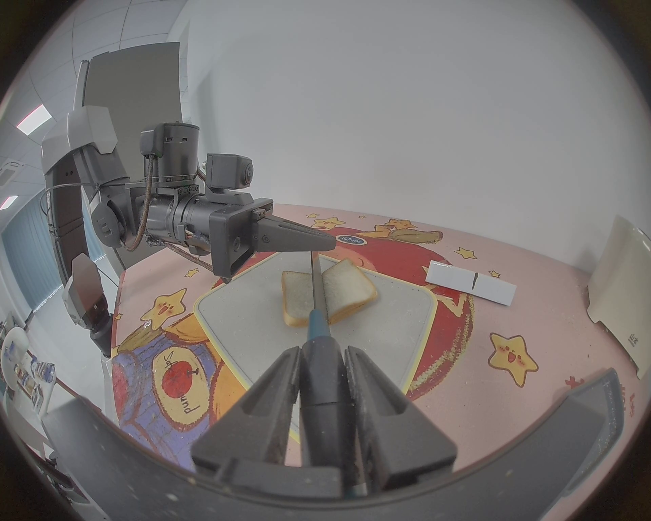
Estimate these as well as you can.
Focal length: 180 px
Input: Need to know how much deeper the spot at column 295, row 164 is than the spot at column 392, row 158.
Output: about 17.6 cm
Input: I'd like to know which is nearer the camera: the spot at column 350, row 209 or the spot at column 212, row 340.
Output: the spot at column 212, row 340
Input: Camera-to-spot at column 385, row 293 range?
Output: about 20.1 cm
Input: What's the straight distance from the spot at column 212, row 340 over to the spot at column 385, row 293?
Output: about 20.2 cm
Input: In this picture, how far from the camera is the spot at column 233, row 180?
Output: about 12.8 cm
Input: Estimate depth: the spot at column 411, row 378.
Output: about 11.4 cm
